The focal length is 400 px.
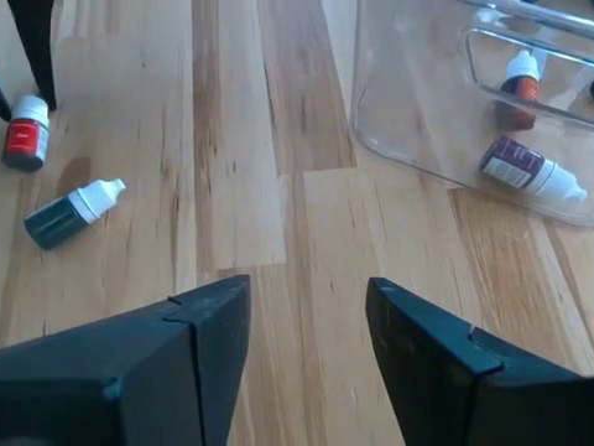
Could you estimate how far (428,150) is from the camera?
0.224 metres

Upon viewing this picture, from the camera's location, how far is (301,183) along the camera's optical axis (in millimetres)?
214

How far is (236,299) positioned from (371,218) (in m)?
0.129

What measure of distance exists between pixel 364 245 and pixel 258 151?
0.077 meters

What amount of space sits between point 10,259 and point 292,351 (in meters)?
0.147

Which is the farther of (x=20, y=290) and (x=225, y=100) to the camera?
(x=225, y=100)

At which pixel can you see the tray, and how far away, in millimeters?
(416, 136), 228 millimeters

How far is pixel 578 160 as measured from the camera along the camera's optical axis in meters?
0.224

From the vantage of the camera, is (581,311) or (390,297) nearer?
(390,297)

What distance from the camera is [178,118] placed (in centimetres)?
22.9

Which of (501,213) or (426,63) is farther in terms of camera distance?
(426,63)

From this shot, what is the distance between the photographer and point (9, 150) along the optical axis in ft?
0.641

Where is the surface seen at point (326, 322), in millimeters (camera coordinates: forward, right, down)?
(185, 13, 46)

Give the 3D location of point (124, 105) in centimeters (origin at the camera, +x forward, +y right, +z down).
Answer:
(23.2, -10.2, -6.9)

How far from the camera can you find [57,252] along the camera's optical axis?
194mm

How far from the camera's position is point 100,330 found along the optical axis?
5.9 centimetres

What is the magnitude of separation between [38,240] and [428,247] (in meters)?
0.188

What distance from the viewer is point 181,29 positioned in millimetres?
258
